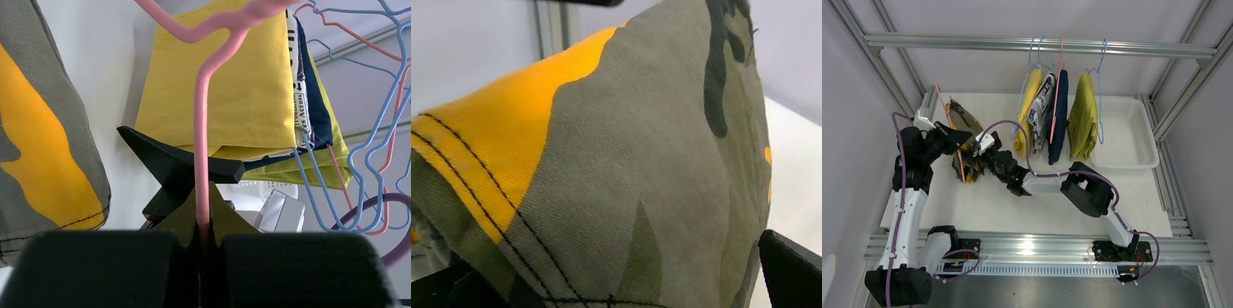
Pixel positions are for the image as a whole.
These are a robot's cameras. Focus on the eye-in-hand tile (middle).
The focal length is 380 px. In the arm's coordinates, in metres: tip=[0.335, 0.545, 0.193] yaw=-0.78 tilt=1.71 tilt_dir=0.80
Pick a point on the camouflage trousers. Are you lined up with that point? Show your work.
Camouflage trousers: pixel (630, 204)
Where the gripper would land if lowered vertically: (650, 238)
Gap right in the picture ≈ -0.009 m
Gap up in the picture ≈ -0.003 m
Picture right, in the arm's axes = (cos(yaw), sin(yaw)) = (cos(-0.78), sin(-0.78)) = (0.711, -0.703)
Picture up, in the arm's axes = (-sin(yaw), cos(yaw)) = (0.703, 0.711)
Move = gap right × picture right + gap up × picture up = -0.009 × (0.711, -0.703) + (-0.003) × (0.703, 0.711) = (-0.009, 0.004) m
Target = tip + move = (0.335, 0.545) + (-0.009, 0.004) = (0.326, 0.549) m
Length of the move = √((-0.009)² + 0.004²) = 0.010 m
Lined up (within 0.02 m)? 0.010 < 0.02, so yes
